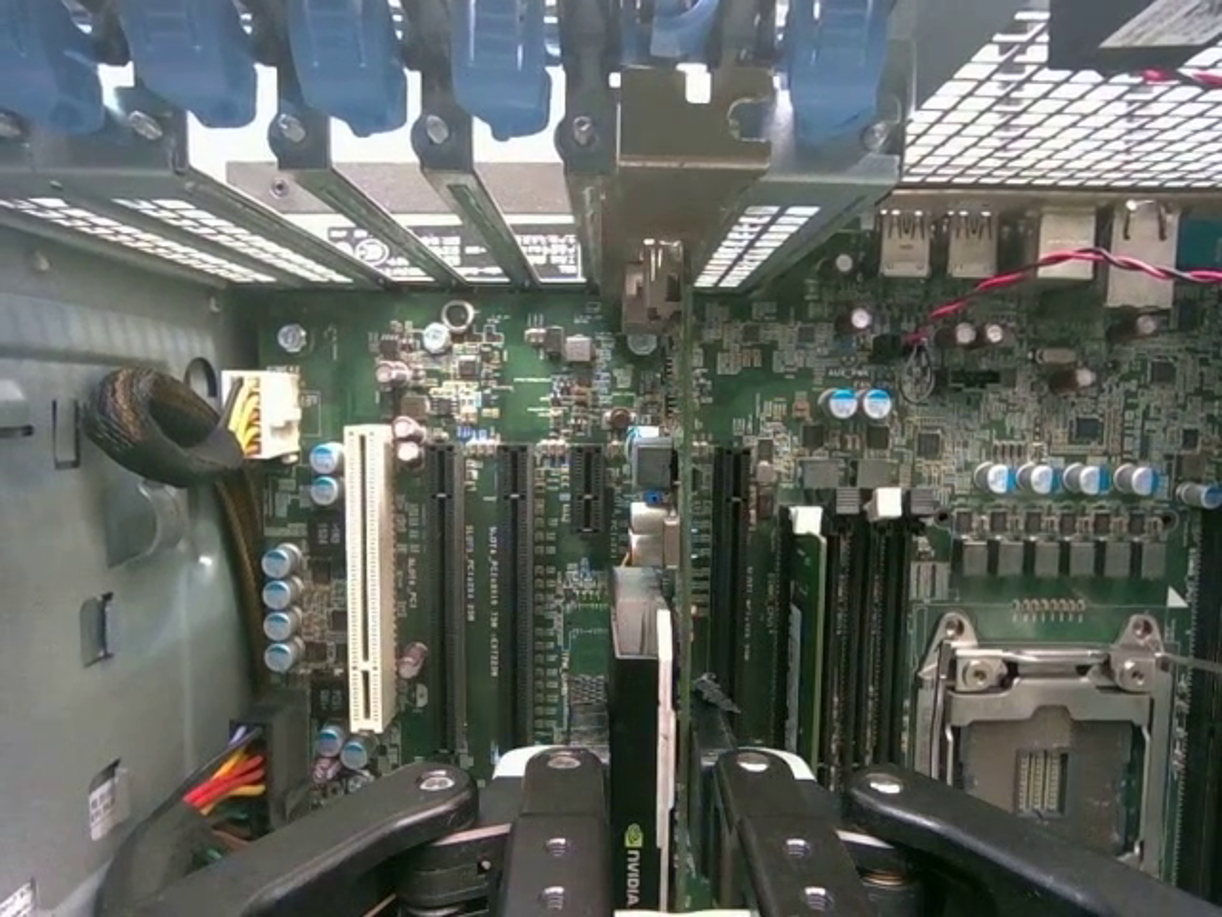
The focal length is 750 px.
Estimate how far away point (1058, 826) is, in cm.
22.3
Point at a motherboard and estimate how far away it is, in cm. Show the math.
Position in the image: (919, 533)
Edge pixels: (267, 489), (1197, 570)
Span in the image = √((1197 - 267)² + (570 - 489)²) = 934 px
True span ≈ 27.3 cm
Distance from the camera = focal length × true span / span in the image = 750 × 27.3 / 934 = 21.9 cm
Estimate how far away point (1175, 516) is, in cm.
21.7
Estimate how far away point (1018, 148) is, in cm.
15.1
